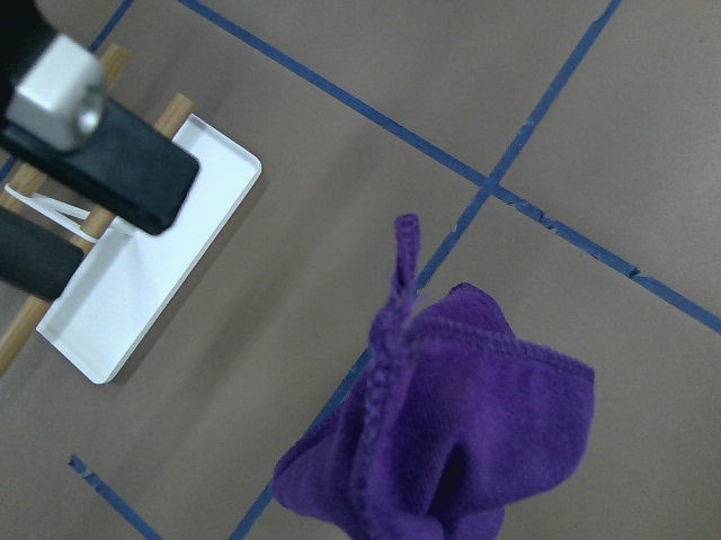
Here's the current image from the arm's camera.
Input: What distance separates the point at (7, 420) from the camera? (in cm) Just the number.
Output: 47.2
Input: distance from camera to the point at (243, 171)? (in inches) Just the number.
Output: 18.3
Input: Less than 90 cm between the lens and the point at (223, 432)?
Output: Yes.
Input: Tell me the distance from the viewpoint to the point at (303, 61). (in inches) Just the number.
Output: 18.7
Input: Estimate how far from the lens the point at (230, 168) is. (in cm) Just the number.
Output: 46.8
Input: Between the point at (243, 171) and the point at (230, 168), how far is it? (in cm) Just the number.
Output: 1.4
